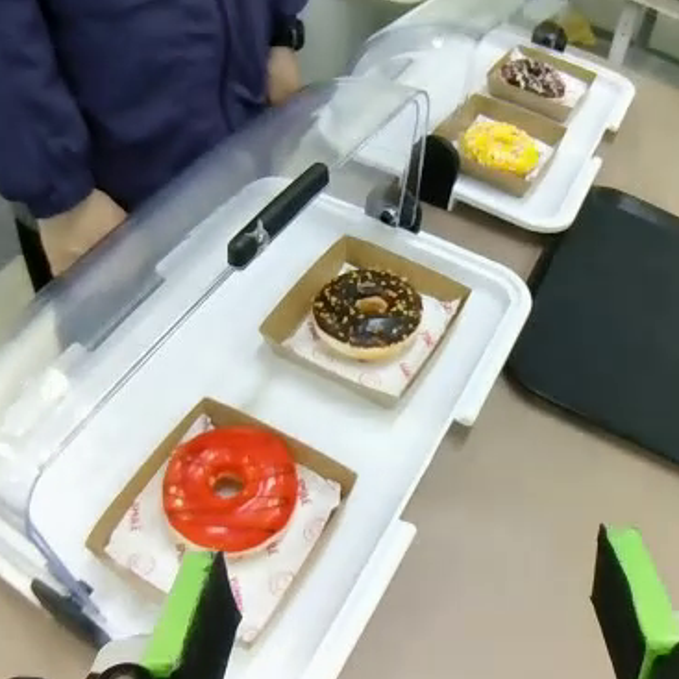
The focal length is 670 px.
Of the two, the black tray at (644,339) and the yellow donut at (496,145), the one nearest the camera is the black tray.
To fit around the red donut at (230,483), the fingers should spread 3.6 inches.
The 3D distance between the black tray at (644,339) and the cardboard holder at (358,252) comes to 11.5 inches.
